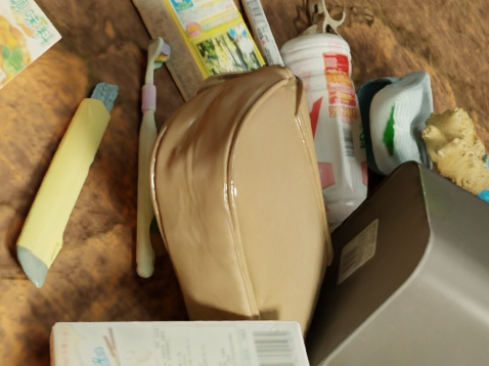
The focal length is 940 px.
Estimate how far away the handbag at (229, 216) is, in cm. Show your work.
Edge pixels: (253, 70), (303, 332)
Actual span ≈ 18.7 cm
Span in the image = √((303 - 253)² + (332 - 70)²) = 267 px
Depth = focal length × actual span / span in the image = 940 × 18.7 / 267 = 65.8 cm
